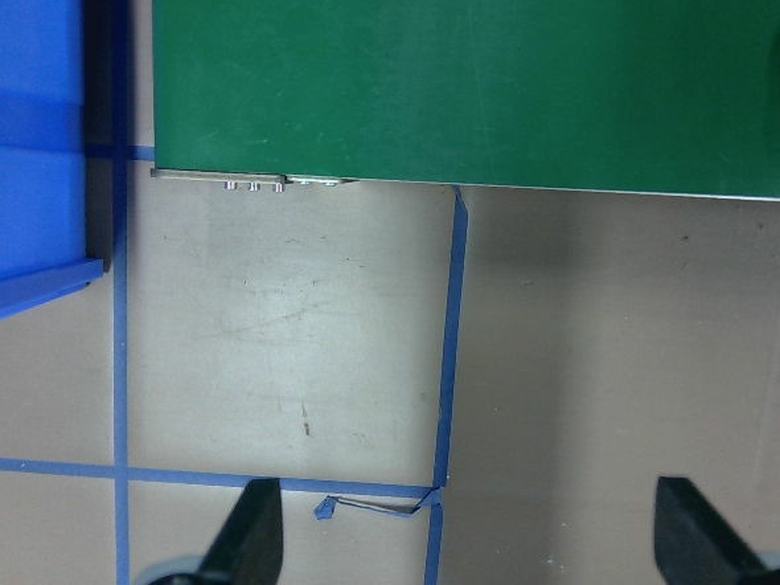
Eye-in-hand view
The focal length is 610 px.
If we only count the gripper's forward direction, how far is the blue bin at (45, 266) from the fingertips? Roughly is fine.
226 mm.
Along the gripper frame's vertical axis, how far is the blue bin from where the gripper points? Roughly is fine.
Up by 34 mm.
